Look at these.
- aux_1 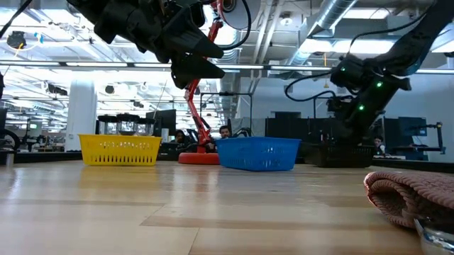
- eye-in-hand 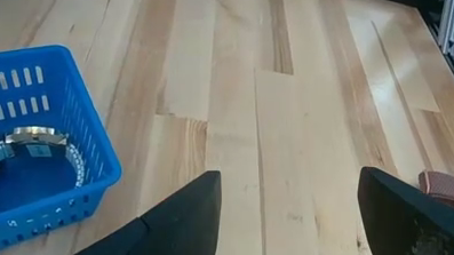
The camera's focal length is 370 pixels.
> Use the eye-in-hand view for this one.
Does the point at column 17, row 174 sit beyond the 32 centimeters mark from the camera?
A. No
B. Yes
A
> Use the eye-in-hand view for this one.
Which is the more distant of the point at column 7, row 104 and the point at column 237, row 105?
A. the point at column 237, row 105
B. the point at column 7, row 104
A
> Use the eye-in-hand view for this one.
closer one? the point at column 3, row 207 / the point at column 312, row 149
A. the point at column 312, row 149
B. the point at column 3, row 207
B
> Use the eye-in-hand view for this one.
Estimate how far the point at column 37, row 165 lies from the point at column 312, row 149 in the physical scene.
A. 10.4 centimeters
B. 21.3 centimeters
B
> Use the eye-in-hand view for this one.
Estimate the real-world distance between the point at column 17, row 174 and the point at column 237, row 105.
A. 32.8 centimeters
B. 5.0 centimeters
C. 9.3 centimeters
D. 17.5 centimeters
D
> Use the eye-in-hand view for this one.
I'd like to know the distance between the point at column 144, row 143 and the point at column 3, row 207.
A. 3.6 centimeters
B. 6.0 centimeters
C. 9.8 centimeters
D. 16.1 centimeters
C
